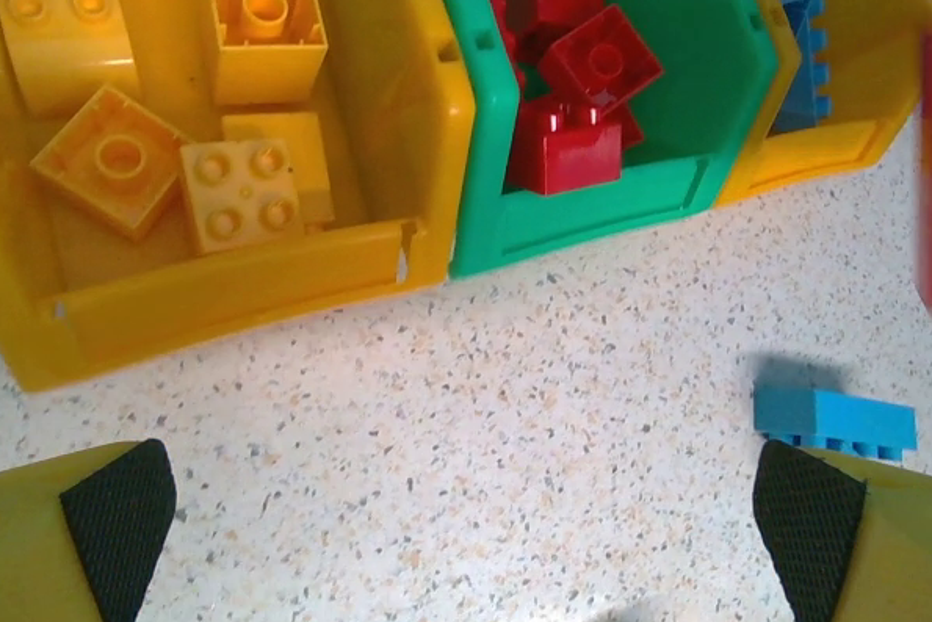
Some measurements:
**Say whether the arm needs to shift left or right to align with the yellow brick located at (242, 199).**
Left

**How far does the hand need to go straight ahead to be even with the blue brick located at (826, 419)? A rough figure will do.**
13 cm

**Find the gripper-frame vertical offset from the pointing axis to the red lego located at (600, 65). A rough figure will do.**
Up 3 cm

**left or right of the gripper, the blue brick located at (826, 419)?**
Right

**In gripper-forward terms, how far away is the yellow brick located at (242, 199) from the tips? A rough figure will do.**
10 cm

**What direction, left or right, puts the gripper in line with the red lego located at (600, 65)?**
Right

**Quick check: fingertips to the red lego located at (600, 65), along the approach axis, how far? A rough figure will do.**
17 cm

